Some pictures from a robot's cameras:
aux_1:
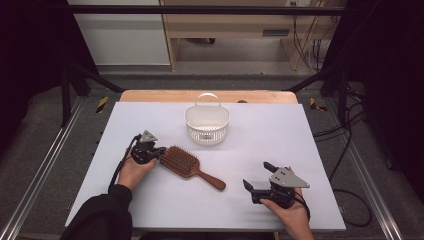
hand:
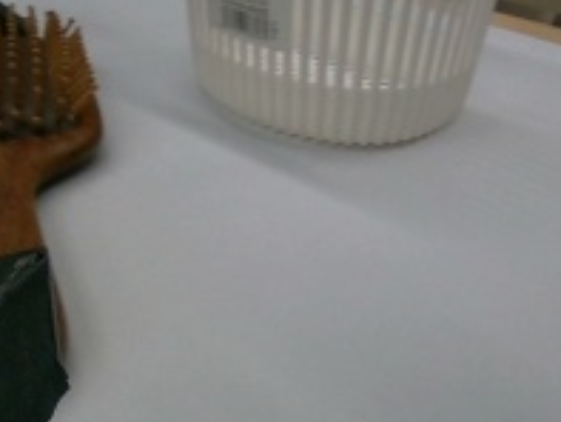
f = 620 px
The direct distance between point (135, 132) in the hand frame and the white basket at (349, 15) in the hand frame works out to one hundred fourteen millimetres.
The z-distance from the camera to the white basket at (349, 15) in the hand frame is two hundred fifty-four millimetres.
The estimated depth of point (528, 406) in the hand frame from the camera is one hundred seventy-eight millimetres.
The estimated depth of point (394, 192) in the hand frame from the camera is two hundred sixty-six millimetres.
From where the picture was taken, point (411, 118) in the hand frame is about two hundred eighty-nine millimetres away.
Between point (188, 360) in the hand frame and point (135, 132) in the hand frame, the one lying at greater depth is point (135, 132) in the hand frame.
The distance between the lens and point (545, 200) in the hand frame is two hundred sixty-five millimetres.
